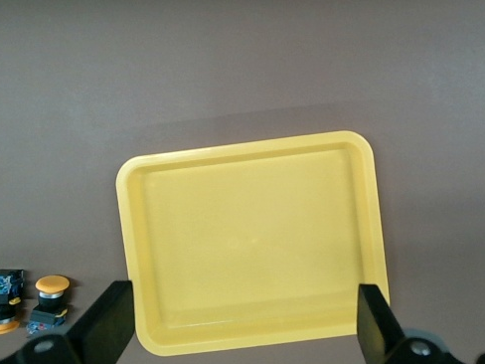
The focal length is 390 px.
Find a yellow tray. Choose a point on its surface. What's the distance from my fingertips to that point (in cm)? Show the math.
Where the fingertips would meet: pixel (250, 292), depth: about 16.4 cm
Yellow tray: pixel (251, 240), depth: about 52.0 cm
Forward = object depth - fingertip depth = 52.0 - 16.4 = 35.6 cm
Right of the fingertips: about -2.1 cm
Down from the fingertips: about 5.8 cm
Distance = sqrt(forward^2 + right^2 + down^2) = sqrt(35.6^2 + (-2.1)^2 + 5.8^2) = 36.1 cm
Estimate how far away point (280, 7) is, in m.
0.514
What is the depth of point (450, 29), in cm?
51.2
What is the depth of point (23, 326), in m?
0.530
